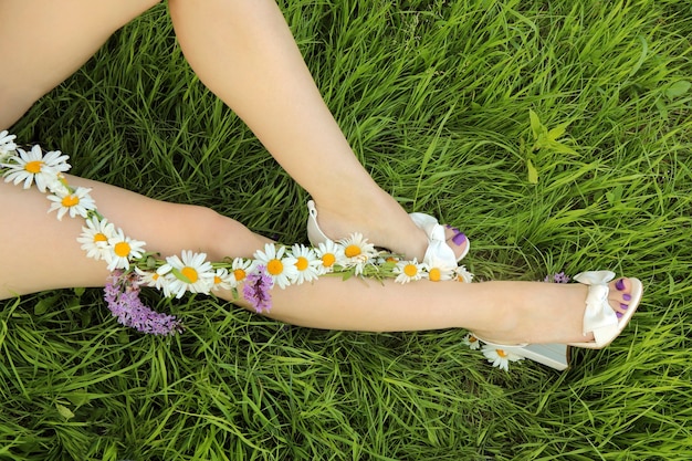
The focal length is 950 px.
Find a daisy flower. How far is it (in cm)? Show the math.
Location: (188, 273)
Opposite edges: (158, 269), (213, 276)
Size in pixels = sqrt((213 - 158)^2 + (276 - 269)^2) = 55 px
Physical size ≈ 6.2 cm
Depth = focal length * physical size / size in pixels = 950 * 6.2 / 55 = 107.1 cm
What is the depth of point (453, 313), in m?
1.15
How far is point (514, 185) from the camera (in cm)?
133.7
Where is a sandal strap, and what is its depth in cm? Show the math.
Location: (598, 305)
Opposite edges: (594, 271), (604, 341)
Size in pixels = sqrt((604 - 594)^2 + (341 - 271)^2) = 71 px
Physical size ≈ 8.9 cm
Depth = focal length * physical size / size in pixels = 950 * 8.9 / 71 = 119.1 cm
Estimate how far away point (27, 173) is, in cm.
101.2
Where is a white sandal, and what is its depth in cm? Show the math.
Location: (591, 322)
Opposite edges: (525, 357), (640, 282)
Size in pixels = sqrt((640 - 525)^2 + (357 - 282)^2) = 137 px
Physical size ≈ 17.4 cm
Depth = focal length * physical size / size in pixels = 950 * 17.4 / 137 = 120.7 cm
